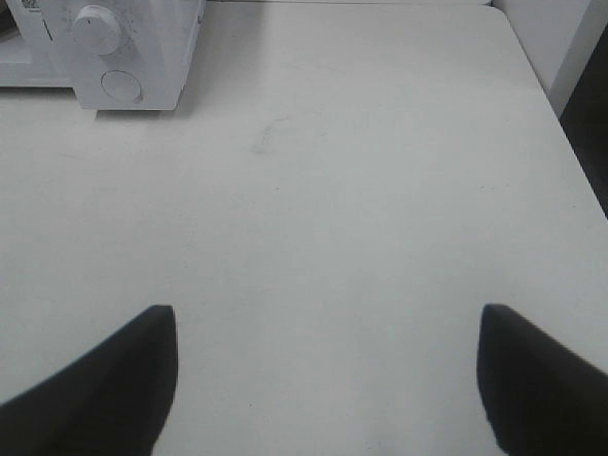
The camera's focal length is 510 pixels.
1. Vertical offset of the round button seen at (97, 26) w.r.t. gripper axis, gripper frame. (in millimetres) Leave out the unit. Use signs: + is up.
59
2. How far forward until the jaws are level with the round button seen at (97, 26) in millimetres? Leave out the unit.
352
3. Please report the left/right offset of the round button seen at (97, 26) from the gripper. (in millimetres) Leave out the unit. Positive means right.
-183
